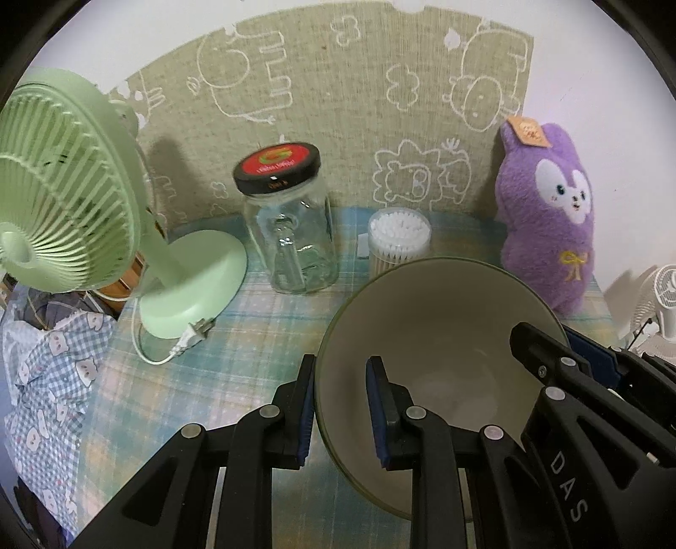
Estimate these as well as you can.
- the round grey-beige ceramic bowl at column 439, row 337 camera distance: 14.8cm
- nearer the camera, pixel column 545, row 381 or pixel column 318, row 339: pixel column 545, row 381
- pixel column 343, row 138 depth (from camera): 25.8cm
